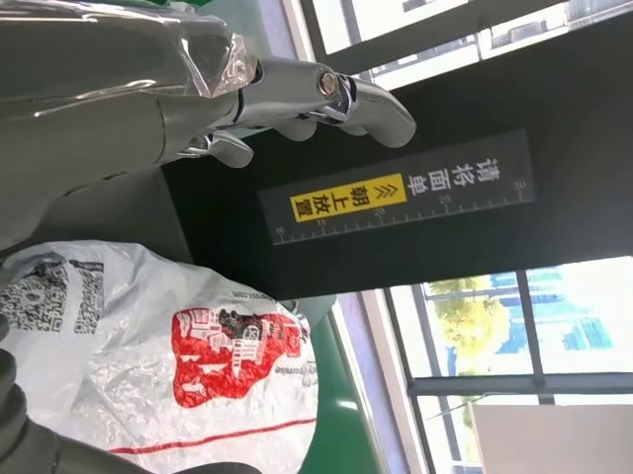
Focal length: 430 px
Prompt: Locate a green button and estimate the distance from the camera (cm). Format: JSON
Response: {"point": null, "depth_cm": null}

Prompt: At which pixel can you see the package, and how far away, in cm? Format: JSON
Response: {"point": [179, 365], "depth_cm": 27.8}

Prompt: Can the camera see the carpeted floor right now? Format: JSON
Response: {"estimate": false}

